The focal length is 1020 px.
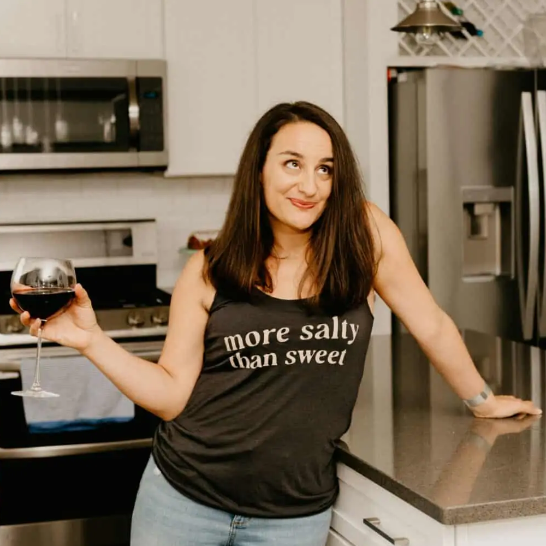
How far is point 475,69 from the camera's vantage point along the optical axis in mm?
4006

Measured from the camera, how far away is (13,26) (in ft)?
12.0

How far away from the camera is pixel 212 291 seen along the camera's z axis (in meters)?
1.79

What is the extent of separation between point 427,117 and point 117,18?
1.23m

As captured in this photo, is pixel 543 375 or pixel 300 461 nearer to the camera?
pixel 300 461

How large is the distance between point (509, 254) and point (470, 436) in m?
2.36

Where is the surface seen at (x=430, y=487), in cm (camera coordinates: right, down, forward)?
(24, 33, 154)

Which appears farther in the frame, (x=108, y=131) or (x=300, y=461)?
(x=108, y=131)

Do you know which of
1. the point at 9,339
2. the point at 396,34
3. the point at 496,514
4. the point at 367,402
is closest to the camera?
the point at 496,514

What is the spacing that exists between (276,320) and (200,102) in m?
2.30

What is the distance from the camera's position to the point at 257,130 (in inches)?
71.6

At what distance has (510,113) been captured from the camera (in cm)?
399

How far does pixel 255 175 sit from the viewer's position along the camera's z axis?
181cm

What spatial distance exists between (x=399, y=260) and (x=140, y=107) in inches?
83.2

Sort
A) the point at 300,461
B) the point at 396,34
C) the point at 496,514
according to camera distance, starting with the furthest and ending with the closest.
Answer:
the point at 396,34 > the point at 300,461 > the point at 496,514

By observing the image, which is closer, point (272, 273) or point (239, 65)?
point (272, 273)

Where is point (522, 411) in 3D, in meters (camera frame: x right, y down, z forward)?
(0.48, 0.27, 1.97)

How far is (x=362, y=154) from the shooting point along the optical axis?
4.11 metres

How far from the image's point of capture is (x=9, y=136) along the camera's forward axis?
3683 mm

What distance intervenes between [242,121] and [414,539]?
259 centimetres

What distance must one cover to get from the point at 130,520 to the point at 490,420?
5.87 feet

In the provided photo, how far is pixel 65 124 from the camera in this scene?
3723 mm

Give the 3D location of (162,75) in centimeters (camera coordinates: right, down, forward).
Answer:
(-41, -73, 376)
